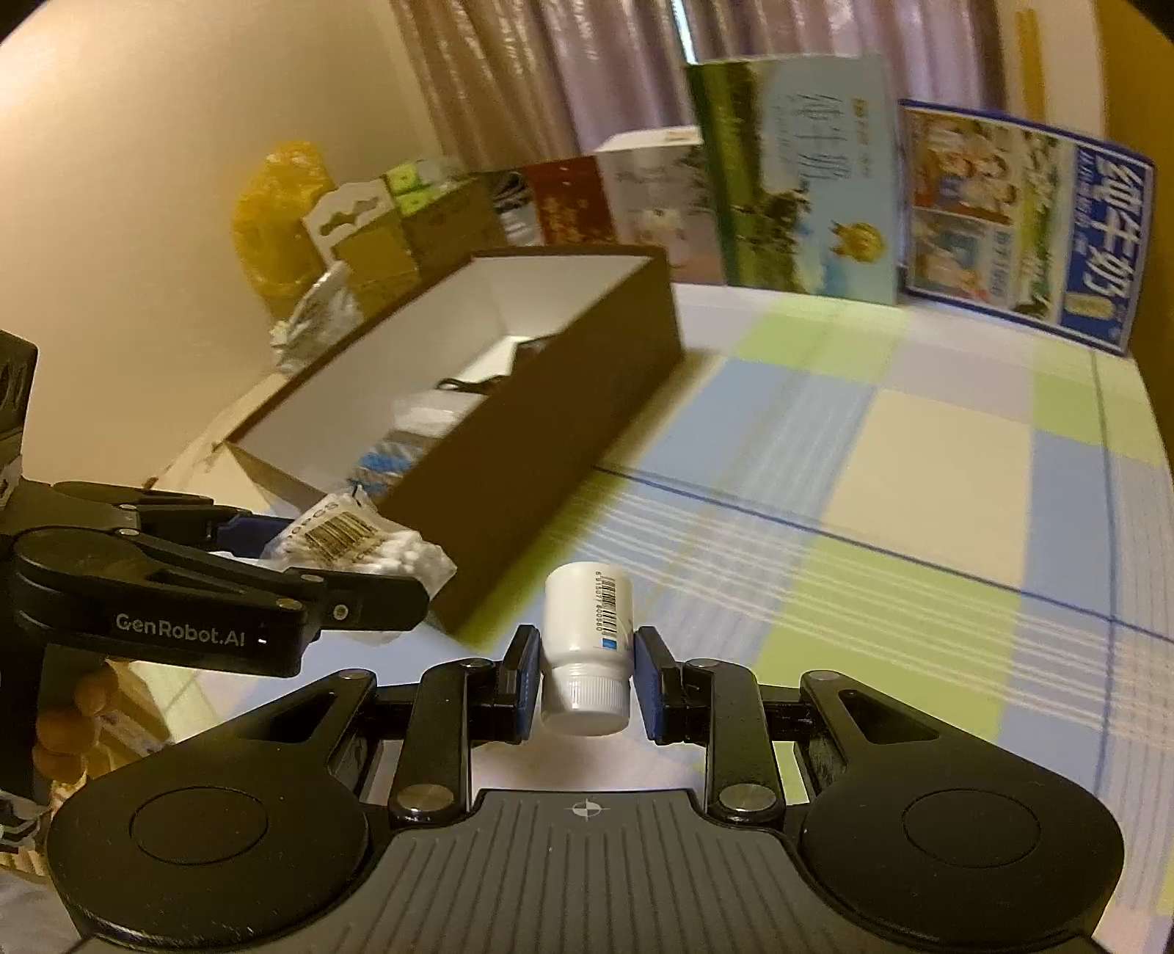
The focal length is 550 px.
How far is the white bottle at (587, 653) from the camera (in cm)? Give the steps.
Actual size ≈ 4.4 cm
Edge pixels: (587, 562), (587, 735)
Size in the image = 735 − 562 = 173 px
Distance from the camera = focal length × actual size / size in the image = 550 × 4.4 / 173 = 14.0 cm
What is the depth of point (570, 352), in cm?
36.1
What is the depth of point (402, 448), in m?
0.463
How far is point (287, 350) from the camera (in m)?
1.092
